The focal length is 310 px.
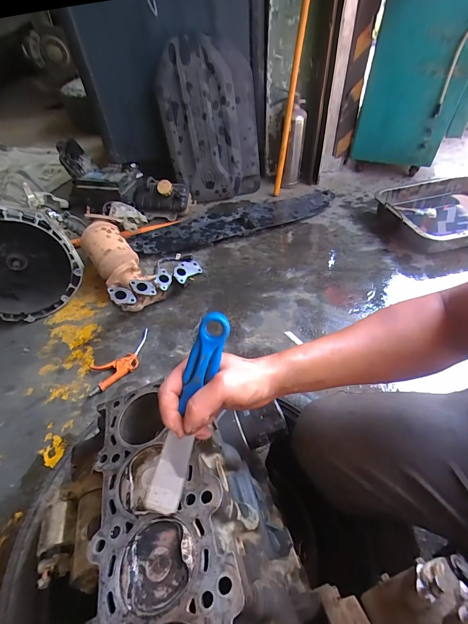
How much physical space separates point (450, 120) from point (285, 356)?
1.753 m

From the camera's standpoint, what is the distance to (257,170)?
1510 mm

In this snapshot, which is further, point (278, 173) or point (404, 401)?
point (278, 173)

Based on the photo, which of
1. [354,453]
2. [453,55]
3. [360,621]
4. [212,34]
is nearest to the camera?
[360,621]

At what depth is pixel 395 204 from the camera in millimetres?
1373

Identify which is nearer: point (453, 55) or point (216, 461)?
point (216, 461)

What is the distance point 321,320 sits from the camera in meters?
0.962

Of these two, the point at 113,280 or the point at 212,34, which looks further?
the point at 212,34

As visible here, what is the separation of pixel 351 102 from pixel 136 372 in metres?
1.601

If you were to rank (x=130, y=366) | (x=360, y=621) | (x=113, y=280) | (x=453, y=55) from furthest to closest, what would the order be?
(x=453, y=55) → (x=113, y=280) → (x=130, y=366) → (x=360, y=621)

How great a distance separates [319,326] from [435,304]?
59.1 cm

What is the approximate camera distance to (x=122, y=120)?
1370 mm

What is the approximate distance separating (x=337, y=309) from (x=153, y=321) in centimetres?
59.3

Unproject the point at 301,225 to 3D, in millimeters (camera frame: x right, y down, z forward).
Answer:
(292, -376, 1354)

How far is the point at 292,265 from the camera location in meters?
1.168

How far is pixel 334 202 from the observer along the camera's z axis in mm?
1493

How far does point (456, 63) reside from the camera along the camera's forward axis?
1.297m

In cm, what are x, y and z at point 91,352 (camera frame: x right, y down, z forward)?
(-42.4, 12.1, 93.0)

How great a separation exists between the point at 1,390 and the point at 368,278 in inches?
46.68

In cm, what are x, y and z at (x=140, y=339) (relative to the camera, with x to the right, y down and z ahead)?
(-28.7, 8.5, 95.6)

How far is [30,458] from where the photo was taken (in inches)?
28.67

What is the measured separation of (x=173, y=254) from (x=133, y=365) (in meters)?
0.505

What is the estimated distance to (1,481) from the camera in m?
0.700
